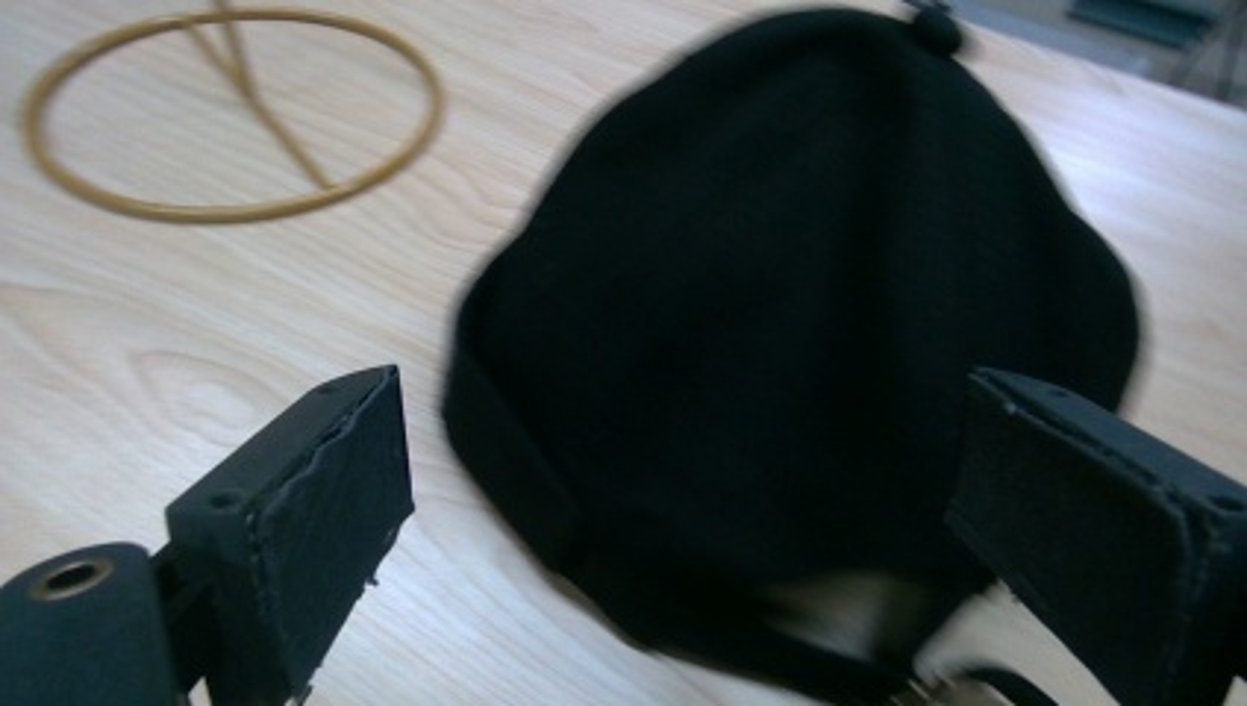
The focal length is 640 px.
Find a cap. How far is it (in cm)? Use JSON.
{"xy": [795, 310], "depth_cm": 13.6}
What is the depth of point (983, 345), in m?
0.13
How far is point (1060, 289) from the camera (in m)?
0.13
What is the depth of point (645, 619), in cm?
15.5
